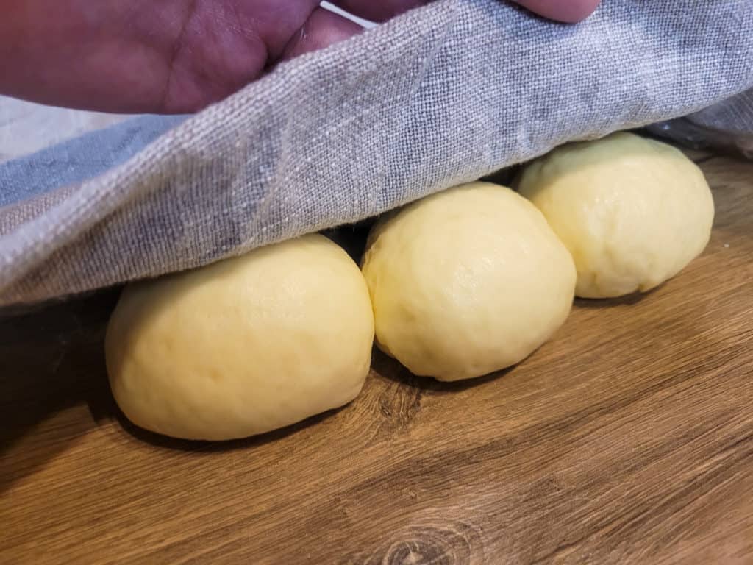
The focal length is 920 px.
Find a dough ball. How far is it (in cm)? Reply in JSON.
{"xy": [243, 341], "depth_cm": 27.0}
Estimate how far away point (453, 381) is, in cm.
30.0
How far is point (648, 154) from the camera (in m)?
0.326
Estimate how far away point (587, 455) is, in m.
0.284
